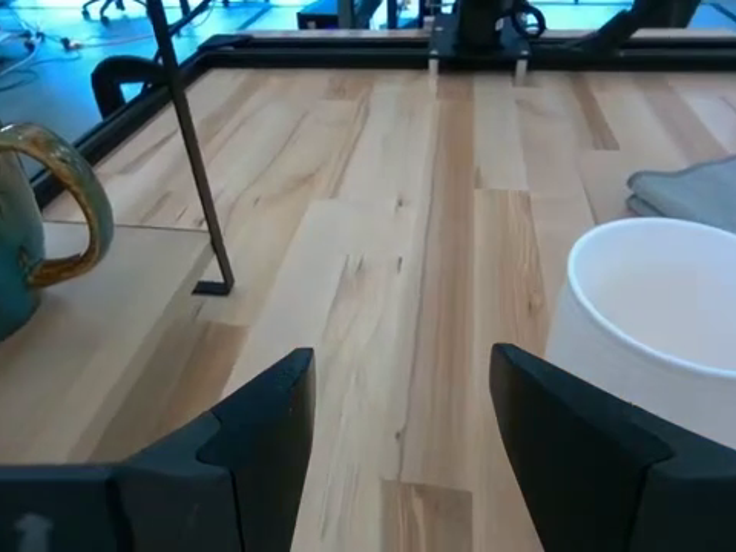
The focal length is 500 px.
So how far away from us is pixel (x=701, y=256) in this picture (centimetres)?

20.9 centimetres

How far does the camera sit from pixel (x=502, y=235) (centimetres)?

36.4 centimetres

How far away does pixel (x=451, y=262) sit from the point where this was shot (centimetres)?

34.0 centimetres

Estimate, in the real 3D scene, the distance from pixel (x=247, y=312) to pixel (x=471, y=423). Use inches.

5.9 inches

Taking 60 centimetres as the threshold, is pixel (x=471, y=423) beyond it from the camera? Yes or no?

no

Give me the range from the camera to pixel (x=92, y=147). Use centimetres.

46.9 centimetres

